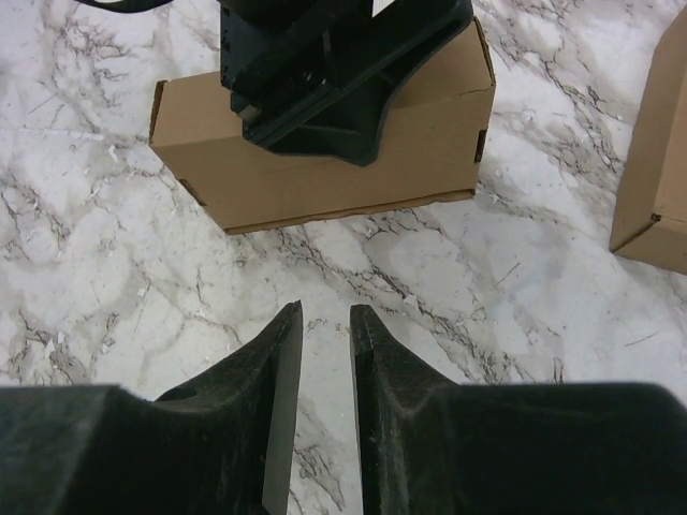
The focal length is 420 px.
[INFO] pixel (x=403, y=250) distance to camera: 28.7 cm.
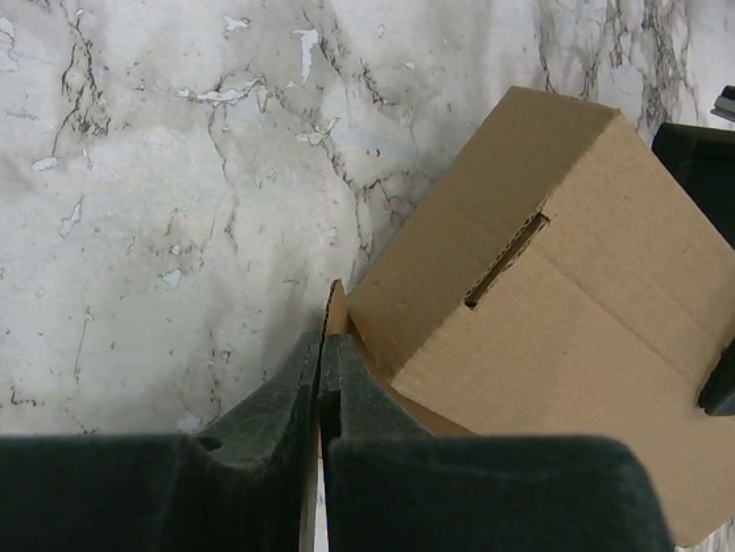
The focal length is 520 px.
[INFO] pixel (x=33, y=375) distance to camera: 13.1 cm.
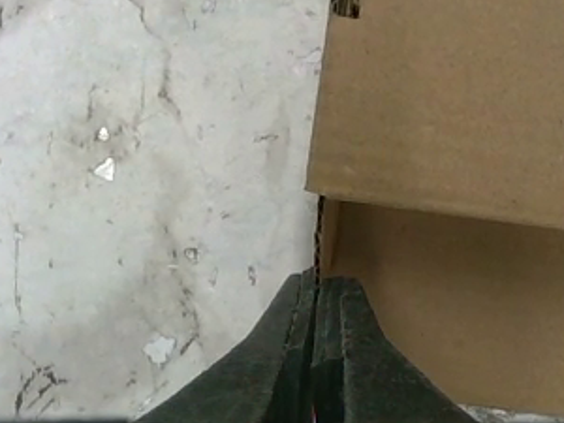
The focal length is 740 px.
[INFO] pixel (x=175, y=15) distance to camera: 18.2 cm.
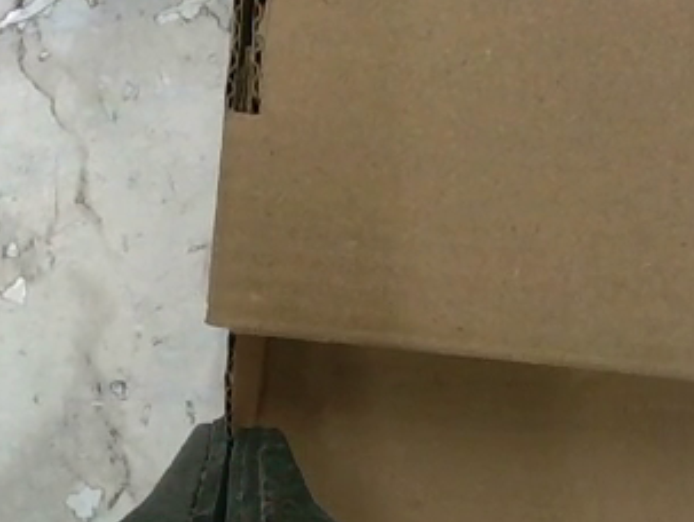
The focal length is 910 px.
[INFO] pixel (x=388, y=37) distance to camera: 11.7 cm.
